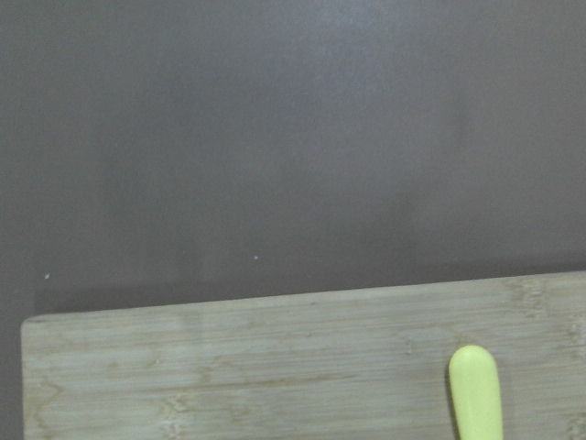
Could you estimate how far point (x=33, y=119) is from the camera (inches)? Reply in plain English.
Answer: From where the picture was taken, point (x=33, y=119) is about 9.3in away.
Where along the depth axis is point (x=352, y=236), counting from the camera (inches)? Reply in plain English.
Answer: From where the picture was taken, point (x=352, y=236) is about 8.8in away.
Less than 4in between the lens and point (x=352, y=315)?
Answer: no
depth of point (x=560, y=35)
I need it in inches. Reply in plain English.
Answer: Measured from the camera, point (x=560, y=35) is 9.1in away.
